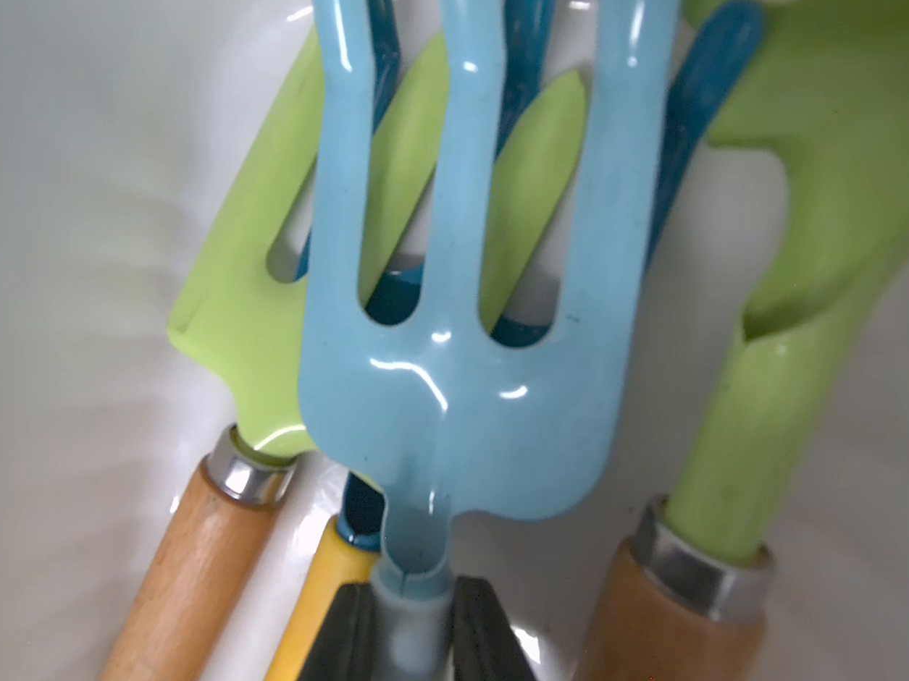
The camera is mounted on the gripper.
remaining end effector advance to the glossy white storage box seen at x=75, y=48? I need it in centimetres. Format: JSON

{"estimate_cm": 3.5}

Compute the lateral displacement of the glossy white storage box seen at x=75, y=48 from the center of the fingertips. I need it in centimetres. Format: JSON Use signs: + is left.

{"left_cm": 5.8}

